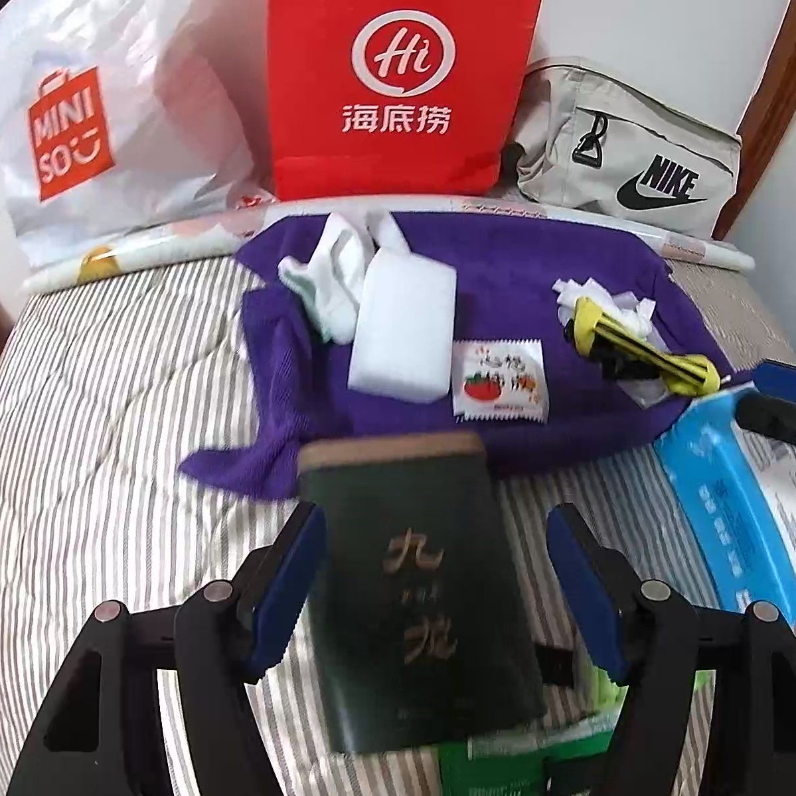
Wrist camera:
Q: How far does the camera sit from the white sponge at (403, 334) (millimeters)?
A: Approximately 214 millimeters
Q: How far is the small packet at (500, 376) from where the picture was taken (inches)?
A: Approximately 9.9 inches
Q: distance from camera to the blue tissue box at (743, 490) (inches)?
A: Approximately 7.1 inches
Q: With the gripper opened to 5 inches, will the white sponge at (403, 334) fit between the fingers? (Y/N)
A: Y
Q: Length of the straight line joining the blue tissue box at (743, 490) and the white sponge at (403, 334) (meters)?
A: Approximately 0.213 meters
